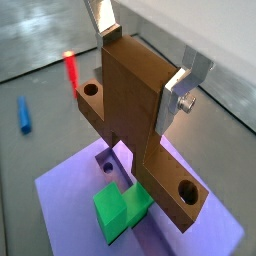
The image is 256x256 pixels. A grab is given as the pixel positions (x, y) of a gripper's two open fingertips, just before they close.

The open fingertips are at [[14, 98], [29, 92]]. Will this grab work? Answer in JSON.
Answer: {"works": false, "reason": "misses"}

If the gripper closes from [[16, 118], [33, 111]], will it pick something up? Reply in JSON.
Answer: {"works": true}

